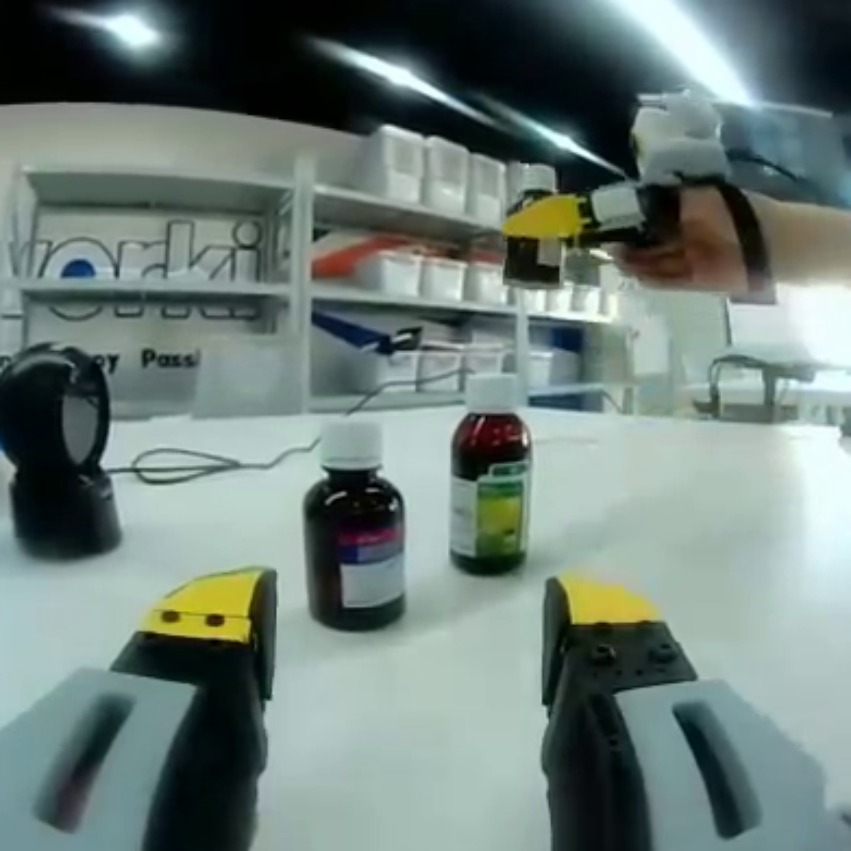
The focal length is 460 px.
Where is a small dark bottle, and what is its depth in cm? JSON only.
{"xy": [490, 490], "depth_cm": 24.7}
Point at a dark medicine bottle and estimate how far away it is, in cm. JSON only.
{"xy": [353, 508], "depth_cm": 19.1}
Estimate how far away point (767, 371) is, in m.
0.832
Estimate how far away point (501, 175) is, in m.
2.808
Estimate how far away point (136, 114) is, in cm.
204.1
